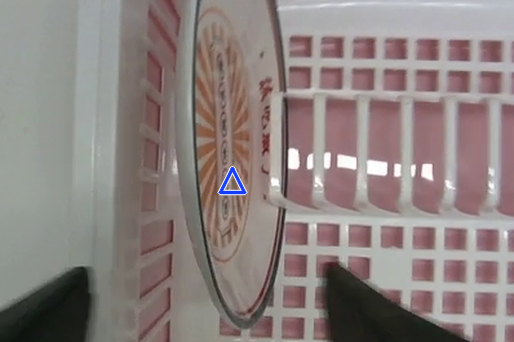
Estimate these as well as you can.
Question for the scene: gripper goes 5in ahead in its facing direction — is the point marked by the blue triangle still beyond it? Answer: nope
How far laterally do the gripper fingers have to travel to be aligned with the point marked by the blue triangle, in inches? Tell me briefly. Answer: Estimate: 0.4in right.
